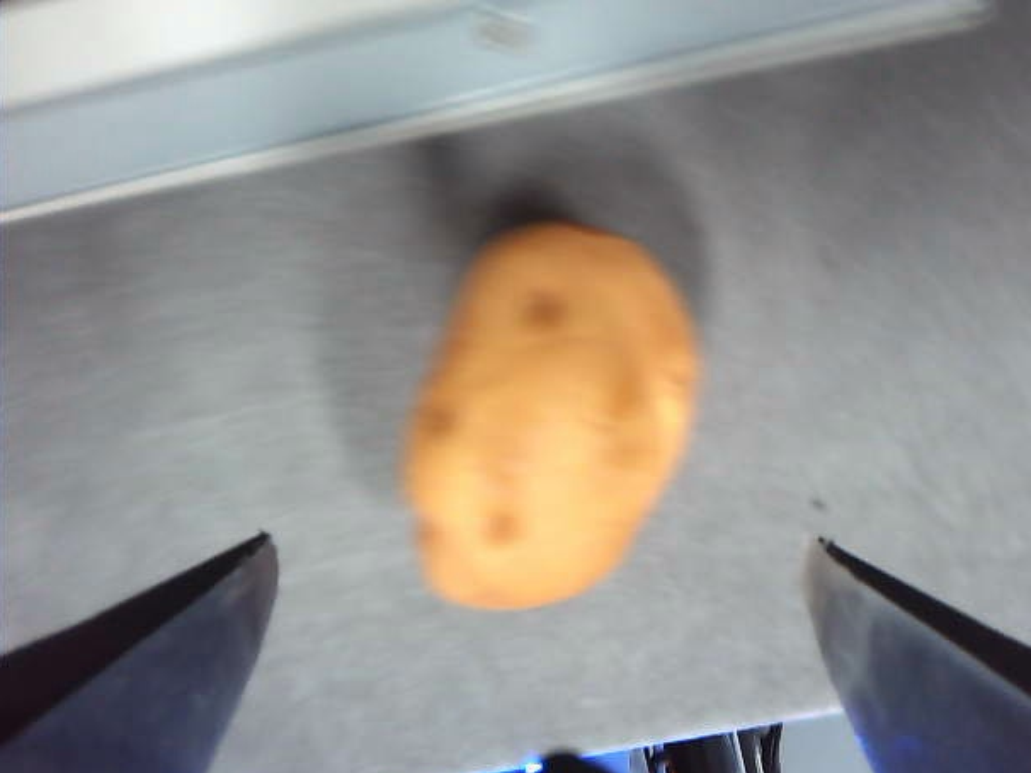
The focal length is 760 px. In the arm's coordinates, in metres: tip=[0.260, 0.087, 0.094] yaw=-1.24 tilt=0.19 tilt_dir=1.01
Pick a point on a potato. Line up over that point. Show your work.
Potato: pixel (552, 412)
Going straight down, the gripper lands at: (576, 474)
Offset right in the picture ≈ -0.007 m
Offset up in the picture ≈ 0.015 m
Picture right, in the arm's axes = (cos(yaw), sin(yaw)) = (cos(-1.24), sin(-1.24)) = (0.325, -0.946)
Picture up, in the arm's axes = (-sin(yaw), cos(yaw)) = (0.946, 0.325)
Move = offset right × picture right + offset up × picture up = -0.007 × (0.325, -0.946) + 0.015 × (0.946, 0.325) = (0.012, 0.011) m
Target = tip + move = (0.260, 0.087) + (0.012, 0.011) = (0.272, 0.098) m
Distance to move = √(0.012² + 0.011²) = 0.016 m
Lined up already (within 0.02 m)? 0.016 < 0.02, so yes
